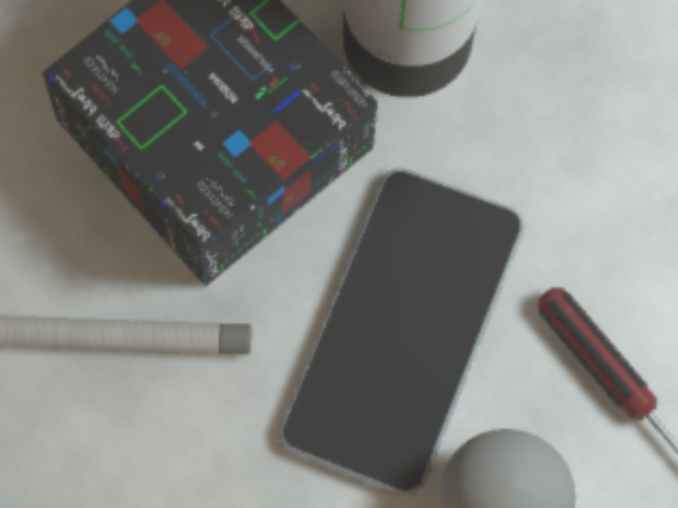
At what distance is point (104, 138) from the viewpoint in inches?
37.36

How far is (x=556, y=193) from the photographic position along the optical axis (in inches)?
39.75

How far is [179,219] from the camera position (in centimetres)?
93.9

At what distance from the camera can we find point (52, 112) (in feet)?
3.339

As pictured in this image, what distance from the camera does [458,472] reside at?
925mm

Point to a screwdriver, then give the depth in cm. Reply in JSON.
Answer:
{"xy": [623, 384], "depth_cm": 96.8}

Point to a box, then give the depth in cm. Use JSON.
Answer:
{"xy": [211, 108], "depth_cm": 95.4}

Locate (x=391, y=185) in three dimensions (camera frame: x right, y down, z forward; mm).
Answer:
(23, -31, 1001)

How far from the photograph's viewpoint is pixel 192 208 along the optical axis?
3.085 ft

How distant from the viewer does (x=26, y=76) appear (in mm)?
1023

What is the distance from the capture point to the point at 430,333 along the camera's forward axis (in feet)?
3.220
